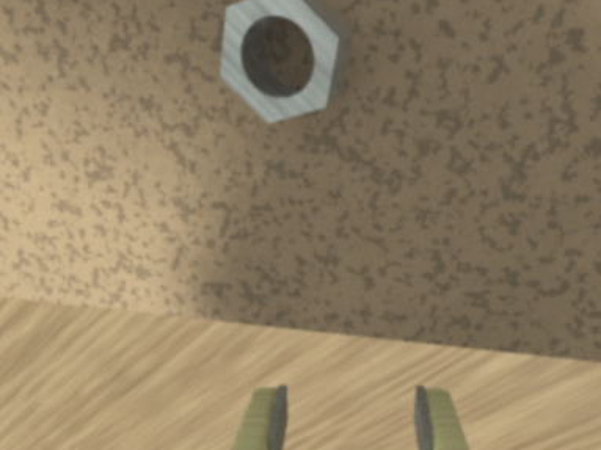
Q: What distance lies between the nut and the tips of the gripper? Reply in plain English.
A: The nut lies roughly 6 cm from the fingertips.
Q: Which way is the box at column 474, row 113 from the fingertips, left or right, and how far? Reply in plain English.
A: The left/right displacement of the box relative to the tool tip is 2 cm right.
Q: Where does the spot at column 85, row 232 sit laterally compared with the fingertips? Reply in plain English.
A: The off-center distance of the spot at column 85, row 232 from the gripper centerline is 5 cm left.
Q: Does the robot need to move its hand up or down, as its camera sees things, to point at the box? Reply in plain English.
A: In image space, the end effector points at the box after moving up.
